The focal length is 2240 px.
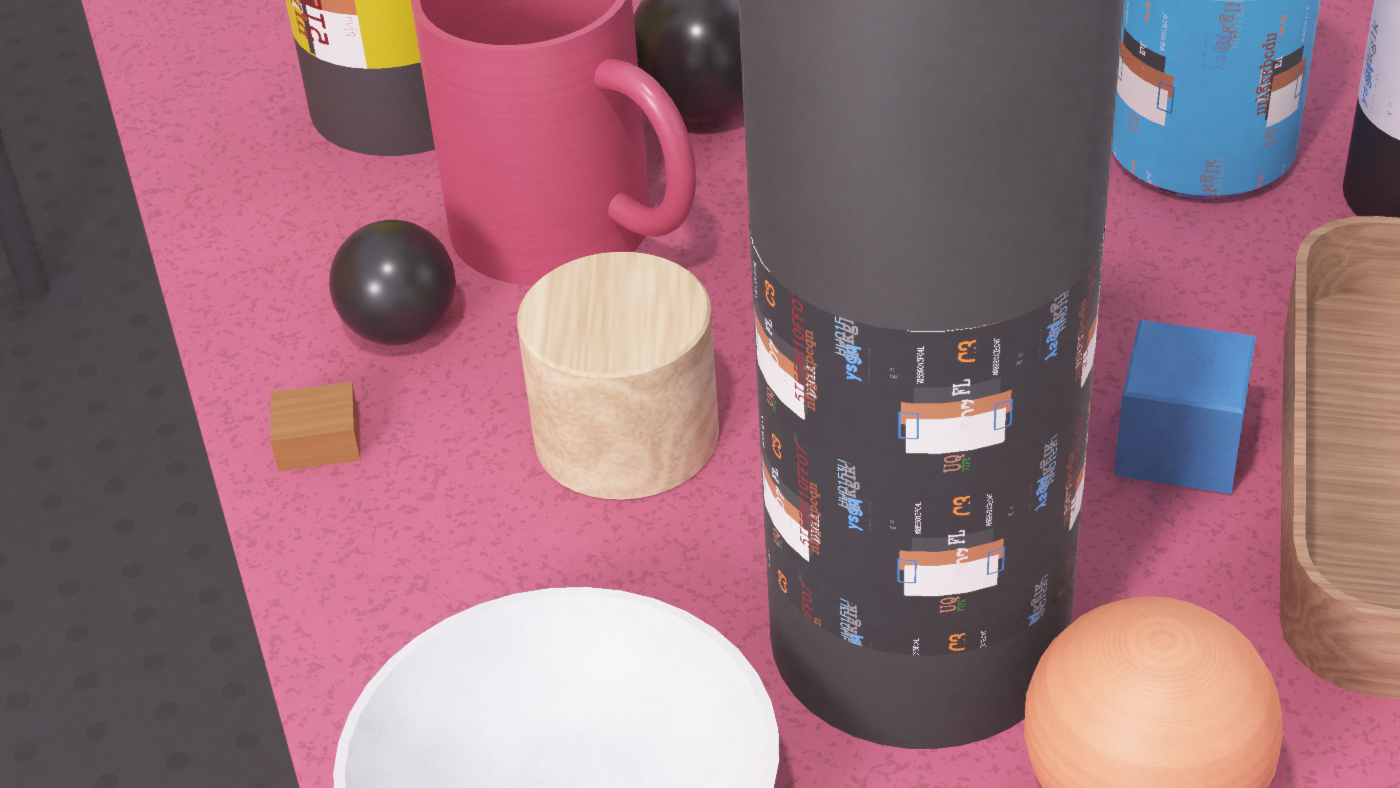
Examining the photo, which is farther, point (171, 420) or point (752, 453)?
point (171, 420)

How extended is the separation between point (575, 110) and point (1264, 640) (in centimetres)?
28.0

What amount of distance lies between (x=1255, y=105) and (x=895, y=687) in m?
0.278

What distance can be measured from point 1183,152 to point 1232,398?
0.468ft

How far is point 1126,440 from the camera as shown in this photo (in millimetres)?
691

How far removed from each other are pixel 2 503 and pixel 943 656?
1.324 meters

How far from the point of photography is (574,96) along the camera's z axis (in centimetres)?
74.1

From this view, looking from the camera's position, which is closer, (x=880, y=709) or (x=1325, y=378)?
(x=880, y=709)

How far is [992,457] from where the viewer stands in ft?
1.820

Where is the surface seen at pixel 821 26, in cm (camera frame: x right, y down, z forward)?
(2.6, -7.9, 47.9)

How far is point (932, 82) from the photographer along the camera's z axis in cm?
47.7

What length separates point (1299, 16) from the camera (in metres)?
0.756

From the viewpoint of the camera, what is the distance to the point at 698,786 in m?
0.614

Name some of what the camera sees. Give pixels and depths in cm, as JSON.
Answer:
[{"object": "block", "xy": [314, 426], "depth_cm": 72.1}]

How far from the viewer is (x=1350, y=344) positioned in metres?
0.739

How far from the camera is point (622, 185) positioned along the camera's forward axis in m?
0.778

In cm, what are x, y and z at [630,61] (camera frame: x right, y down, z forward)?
(-2.4, -11.3, 75.8)

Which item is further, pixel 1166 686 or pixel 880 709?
pixel 880 709
